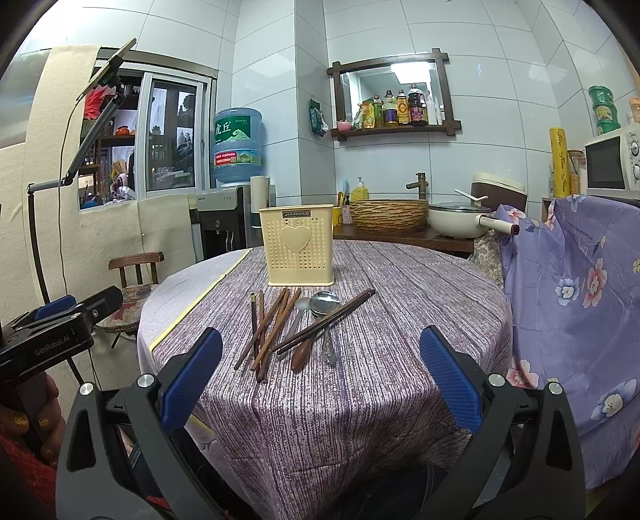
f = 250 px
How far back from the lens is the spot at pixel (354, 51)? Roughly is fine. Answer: 1.19 m
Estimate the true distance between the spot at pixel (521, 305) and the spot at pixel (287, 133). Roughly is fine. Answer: 1.27 m
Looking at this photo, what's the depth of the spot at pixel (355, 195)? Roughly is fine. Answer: 1.39 m
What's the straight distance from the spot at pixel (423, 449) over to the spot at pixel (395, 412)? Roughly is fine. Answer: 0.12 m
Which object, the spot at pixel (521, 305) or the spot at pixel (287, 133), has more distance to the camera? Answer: the spot at pixel (287, 133)
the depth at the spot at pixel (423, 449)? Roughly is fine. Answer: 0.22 m
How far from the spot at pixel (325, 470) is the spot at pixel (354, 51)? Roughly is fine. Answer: 1.90 m
